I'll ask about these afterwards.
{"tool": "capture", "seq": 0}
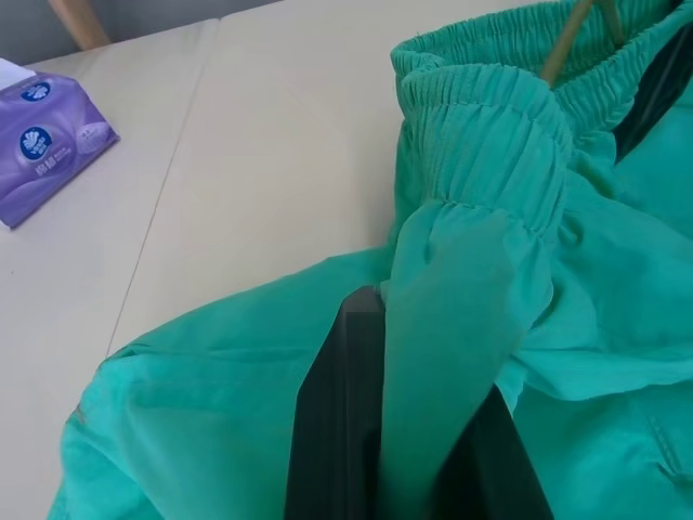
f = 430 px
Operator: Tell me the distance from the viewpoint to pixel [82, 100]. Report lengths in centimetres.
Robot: 35.5
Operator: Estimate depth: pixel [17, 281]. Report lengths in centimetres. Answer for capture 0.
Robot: 29.3
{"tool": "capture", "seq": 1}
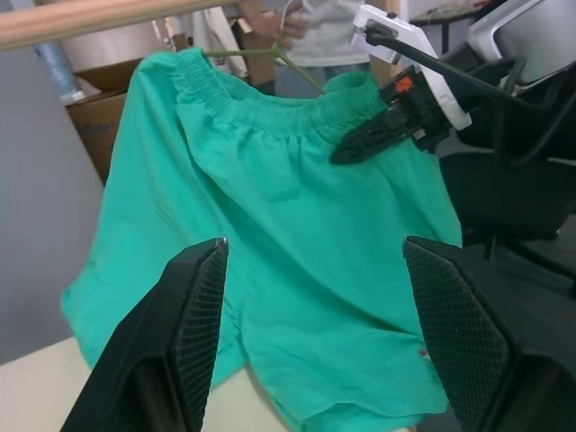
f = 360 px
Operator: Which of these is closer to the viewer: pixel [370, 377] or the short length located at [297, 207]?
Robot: pixel [370, 377]
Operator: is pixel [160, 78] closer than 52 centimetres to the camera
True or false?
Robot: True.
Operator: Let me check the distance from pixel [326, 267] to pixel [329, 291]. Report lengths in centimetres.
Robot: 2.3
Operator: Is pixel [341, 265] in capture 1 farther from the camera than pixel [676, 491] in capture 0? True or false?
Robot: True.
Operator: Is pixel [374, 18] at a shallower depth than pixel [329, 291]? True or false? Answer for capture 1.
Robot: True.
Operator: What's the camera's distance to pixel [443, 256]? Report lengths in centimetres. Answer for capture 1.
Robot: 8.3
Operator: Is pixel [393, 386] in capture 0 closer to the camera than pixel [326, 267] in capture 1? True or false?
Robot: True.
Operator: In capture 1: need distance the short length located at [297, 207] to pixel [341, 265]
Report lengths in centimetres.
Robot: 7.2
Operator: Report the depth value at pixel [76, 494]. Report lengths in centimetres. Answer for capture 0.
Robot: 14.9
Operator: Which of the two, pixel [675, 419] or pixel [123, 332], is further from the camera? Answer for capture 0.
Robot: pixel [123, 332]
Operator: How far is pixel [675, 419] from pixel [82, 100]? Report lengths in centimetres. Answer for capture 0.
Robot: 43.4
